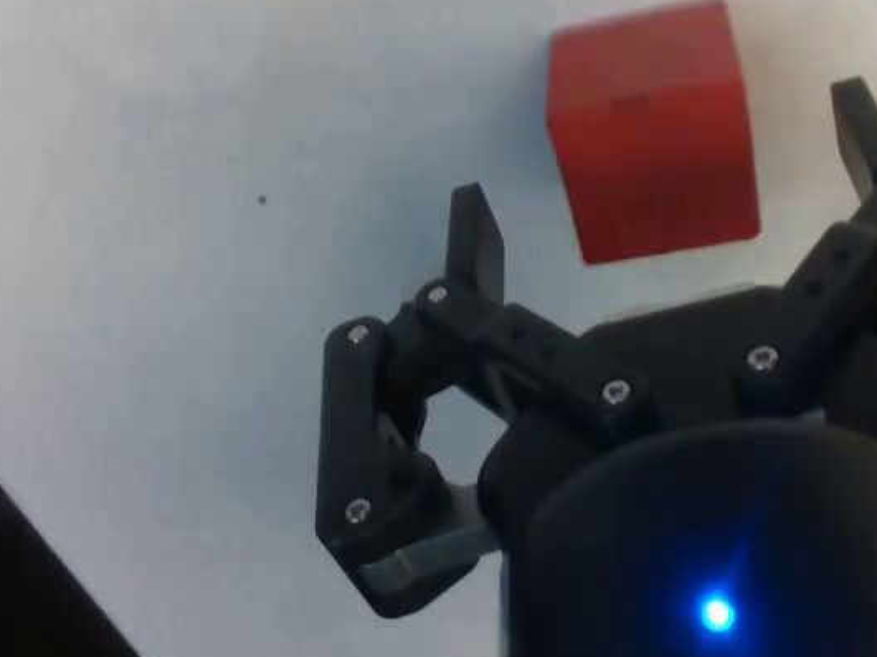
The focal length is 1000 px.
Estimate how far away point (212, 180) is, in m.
0.324
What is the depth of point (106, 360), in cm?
37.7
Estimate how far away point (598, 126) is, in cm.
24.7
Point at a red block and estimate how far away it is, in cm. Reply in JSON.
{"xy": [653, 127], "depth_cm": 24.7}
